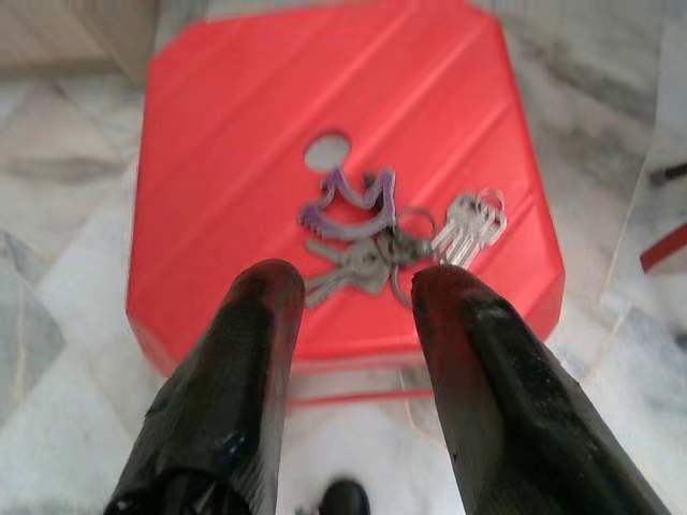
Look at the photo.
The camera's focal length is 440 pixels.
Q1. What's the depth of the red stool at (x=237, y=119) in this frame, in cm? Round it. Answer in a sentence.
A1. The red stool at (x=237, y=119) sits 30 cm from the camera.

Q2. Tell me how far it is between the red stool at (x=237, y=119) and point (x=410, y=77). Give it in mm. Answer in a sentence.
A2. Measured in 3D, the distance from the red stool at (x=237, y=119) to point (x=410, y=77) is 124 mm.

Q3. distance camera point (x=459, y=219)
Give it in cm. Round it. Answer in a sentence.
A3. Seen from the camera, point (x=459, y=219) lies at a depth of 26 cm.

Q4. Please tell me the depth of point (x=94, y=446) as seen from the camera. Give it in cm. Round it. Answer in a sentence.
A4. Looking through the camera, point (x=94, y=446) is about 67 cm away.

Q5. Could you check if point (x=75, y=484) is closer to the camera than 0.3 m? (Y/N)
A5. N.

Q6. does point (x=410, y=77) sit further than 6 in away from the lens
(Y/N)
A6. Y.

